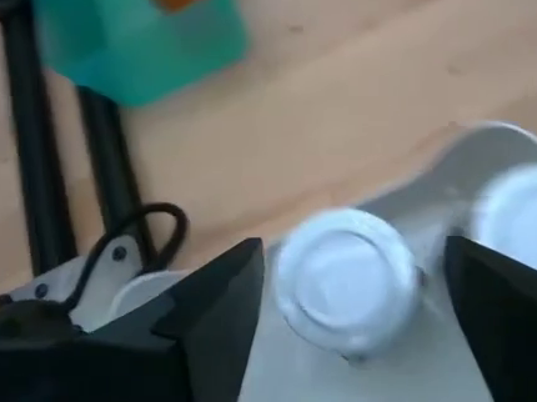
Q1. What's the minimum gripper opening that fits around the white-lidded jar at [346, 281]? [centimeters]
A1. approximately 4.6 cm

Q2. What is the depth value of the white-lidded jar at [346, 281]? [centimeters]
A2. approximately 12.8 cm

